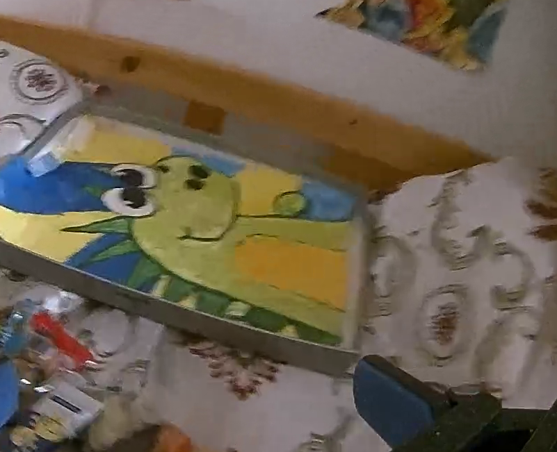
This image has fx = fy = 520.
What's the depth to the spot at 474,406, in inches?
roughly 3.4 in
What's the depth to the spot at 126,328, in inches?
roughly 16.1 in
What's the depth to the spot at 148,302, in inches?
roughly 15.6 in
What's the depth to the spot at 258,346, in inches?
roughly 16.2 in
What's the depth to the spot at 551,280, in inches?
roughly 16.5 in
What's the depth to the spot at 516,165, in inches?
roughly 21.7 in
